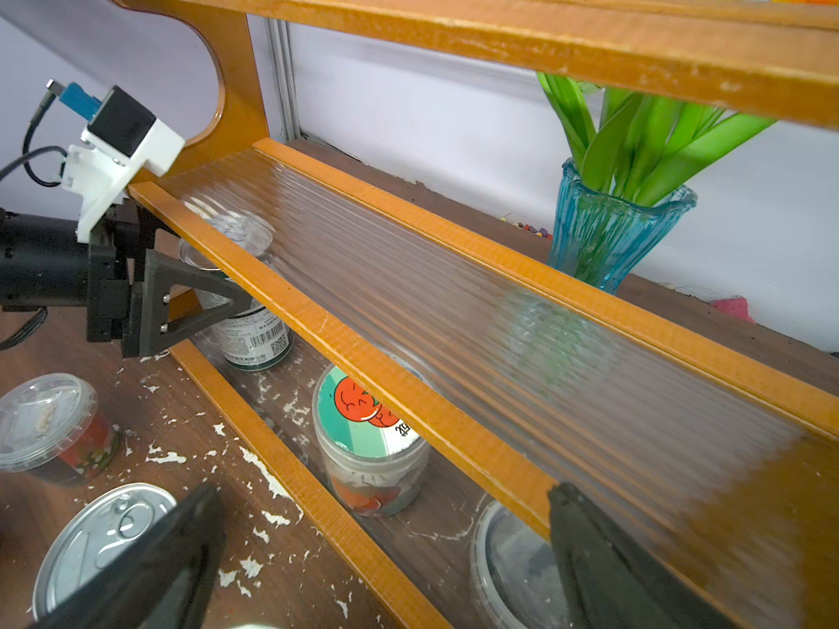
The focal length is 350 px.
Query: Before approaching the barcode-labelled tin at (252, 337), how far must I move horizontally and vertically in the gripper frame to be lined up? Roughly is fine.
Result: Left 12 centimetres / down 7 centimetres
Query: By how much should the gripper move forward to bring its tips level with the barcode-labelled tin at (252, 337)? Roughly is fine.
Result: Approx. 20 centimetres
